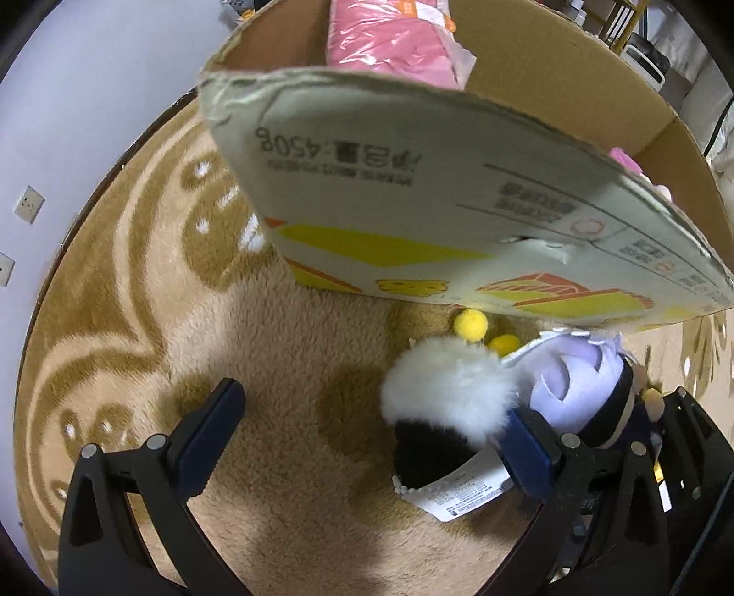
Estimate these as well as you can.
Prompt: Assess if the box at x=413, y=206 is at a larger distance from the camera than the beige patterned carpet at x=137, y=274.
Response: No

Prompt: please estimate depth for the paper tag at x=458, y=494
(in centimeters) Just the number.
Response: 9.2

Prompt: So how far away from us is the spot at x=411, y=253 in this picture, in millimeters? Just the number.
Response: 75

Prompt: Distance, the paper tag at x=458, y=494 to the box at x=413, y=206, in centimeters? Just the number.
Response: 11.1

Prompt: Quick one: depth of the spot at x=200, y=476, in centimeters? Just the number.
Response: 6.3

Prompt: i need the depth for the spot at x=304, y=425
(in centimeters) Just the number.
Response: 11.3

